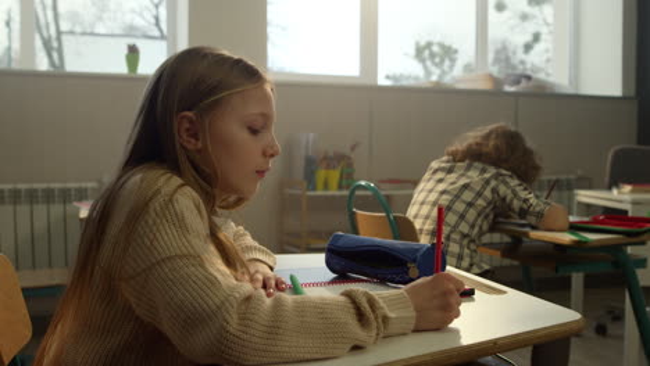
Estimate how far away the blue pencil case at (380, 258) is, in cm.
122.5
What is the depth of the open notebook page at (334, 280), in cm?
122.9
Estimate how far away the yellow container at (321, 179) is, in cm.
368.8
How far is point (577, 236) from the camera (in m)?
2.184
